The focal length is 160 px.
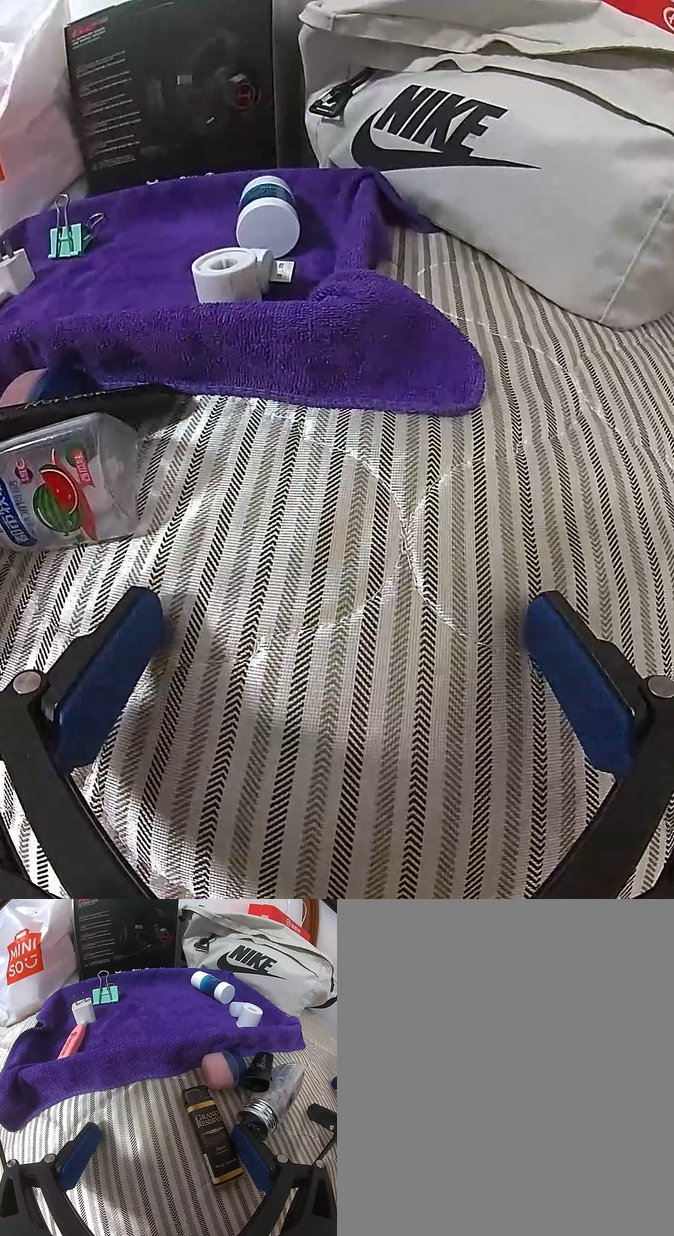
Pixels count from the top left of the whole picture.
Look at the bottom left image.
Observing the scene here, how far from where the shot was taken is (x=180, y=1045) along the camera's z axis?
0.121 metres

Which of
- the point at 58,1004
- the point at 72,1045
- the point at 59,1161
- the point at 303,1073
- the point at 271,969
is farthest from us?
the point at 271,969

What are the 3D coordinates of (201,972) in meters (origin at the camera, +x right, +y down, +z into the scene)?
(0.058, -0.170, 0.244)

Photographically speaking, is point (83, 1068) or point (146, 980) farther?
point (146, 980)

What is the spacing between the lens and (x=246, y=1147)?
7.9 cm

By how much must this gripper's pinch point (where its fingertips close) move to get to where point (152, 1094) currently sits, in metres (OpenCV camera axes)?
(-0.012, -0.022, 0.003)

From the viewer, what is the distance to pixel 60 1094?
0.118 m

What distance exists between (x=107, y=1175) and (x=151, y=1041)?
4.03 inches

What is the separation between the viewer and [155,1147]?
10.2 centimetres

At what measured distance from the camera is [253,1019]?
173 mm

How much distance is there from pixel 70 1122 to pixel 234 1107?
0.140 meters

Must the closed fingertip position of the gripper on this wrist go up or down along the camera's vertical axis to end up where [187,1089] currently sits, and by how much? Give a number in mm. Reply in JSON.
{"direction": "up", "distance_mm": 27}

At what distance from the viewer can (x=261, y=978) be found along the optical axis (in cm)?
24.2

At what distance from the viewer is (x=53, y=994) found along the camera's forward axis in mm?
200

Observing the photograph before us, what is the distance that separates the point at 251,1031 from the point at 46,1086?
19.3 cm

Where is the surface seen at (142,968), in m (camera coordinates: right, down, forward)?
(-0.055, -0.220, 0.301)

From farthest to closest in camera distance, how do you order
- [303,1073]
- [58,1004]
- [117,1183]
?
1. [58,1004]
2. [303,1073]
3. [117,1183]

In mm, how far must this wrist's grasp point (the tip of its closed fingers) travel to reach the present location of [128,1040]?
92

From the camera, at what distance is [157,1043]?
4.57 inches

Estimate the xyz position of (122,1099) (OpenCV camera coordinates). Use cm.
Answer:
(-3.8, 2.6, 12.5)

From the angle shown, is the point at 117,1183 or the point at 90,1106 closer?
the point at 117,1183

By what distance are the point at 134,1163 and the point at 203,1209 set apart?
0.059 meters

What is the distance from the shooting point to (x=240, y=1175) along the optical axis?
8.1 cm

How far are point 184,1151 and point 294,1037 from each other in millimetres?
194

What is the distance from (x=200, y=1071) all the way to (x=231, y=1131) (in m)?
0.061

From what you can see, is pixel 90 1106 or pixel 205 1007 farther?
pixel 205 1007

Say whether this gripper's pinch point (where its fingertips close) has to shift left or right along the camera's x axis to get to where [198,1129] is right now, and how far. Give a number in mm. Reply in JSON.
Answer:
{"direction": "right", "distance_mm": 23}
